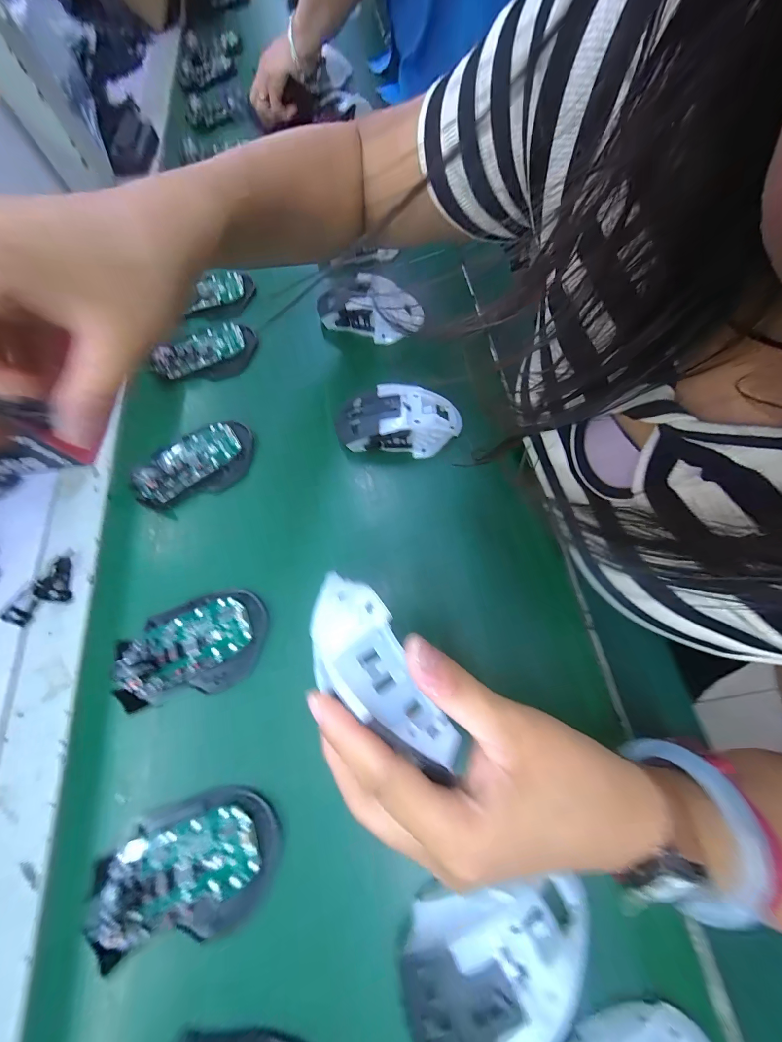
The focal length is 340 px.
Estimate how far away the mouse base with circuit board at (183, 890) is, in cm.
21.8
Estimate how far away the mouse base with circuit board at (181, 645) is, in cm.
26.5
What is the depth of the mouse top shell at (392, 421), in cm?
31.7
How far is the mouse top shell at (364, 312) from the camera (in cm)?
37.3
